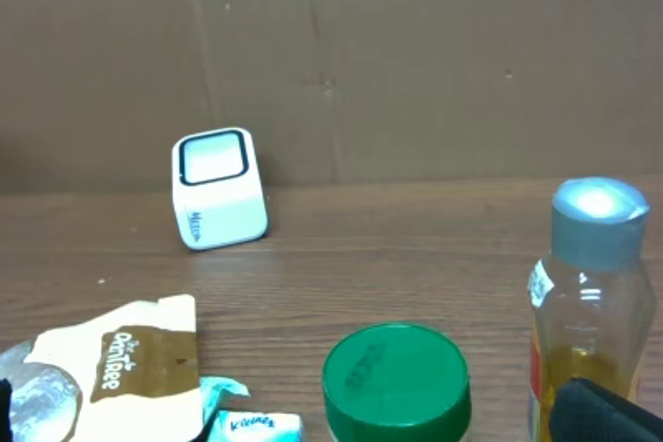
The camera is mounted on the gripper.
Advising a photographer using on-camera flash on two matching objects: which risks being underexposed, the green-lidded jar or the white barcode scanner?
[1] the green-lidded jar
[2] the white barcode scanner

[2] the white barcode scanner

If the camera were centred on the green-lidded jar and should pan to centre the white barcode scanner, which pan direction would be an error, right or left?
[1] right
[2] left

[1] right

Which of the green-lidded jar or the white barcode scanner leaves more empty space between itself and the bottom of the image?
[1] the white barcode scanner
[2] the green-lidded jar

[1] the white barcode scanner

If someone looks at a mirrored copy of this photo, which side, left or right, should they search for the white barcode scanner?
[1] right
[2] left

[1] right

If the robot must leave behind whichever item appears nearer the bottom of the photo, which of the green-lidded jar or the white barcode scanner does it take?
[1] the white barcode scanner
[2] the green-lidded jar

[1] the white barcode scanner

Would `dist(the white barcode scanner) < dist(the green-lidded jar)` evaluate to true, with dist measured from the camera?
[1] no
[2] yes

[1] no

